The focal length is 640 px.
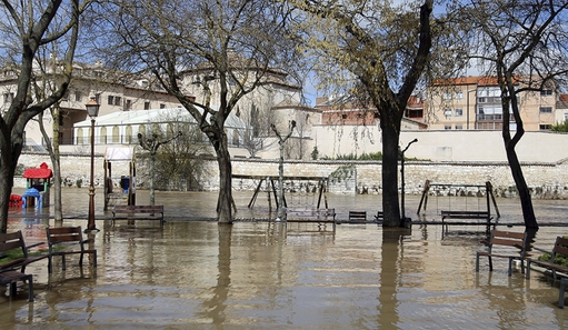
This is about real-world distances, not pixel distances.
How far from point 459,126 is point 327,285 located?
6784 cm

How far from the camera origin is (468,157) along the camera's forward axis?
51721 mm

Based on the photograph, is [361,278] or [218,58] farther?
[218,58]

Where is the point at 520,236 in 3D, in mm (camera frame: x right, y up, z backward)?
(4332, -1301, -11640)

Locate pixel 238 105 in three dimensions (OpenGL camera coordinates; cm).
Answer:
(-473, 623, -6584)

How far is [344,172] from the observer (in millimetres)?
47969

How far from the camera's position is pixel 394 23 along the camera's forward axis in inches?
706

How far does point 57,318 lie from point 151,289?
6.46ft

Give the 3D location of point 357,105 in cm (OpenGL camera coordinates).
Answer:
(241, 197, -2085)

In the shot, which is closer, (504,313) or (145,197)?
(504,313)

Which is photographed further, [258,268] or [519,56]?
[519,56]

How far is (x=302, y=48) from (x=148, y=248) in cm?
664

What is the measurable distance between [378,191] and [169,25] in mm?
33064

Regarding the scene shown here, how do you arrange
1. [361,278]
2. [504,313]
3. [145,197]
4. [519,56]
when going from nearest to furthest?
[504,313] < [361,278] < [519,56] < [145,197]

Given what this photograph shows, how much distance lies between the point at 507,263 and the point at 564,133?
41.3 m

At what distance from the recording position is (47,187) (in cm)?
2861

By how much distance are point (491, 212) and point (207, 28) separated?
62.3 feet

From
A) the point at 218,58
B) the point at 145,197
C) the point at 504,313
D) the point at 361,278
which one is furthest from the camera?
the point at 145,197

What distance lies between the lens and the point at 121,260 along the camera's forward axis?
1298cm

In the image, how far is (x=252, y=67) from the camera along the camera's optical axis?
2129 centimetres

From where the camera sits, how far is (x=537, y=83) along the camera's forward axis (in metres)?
22.0

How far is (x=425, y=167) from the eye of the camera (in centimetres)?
4748

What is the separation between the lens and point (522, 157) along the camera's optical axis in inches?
1977
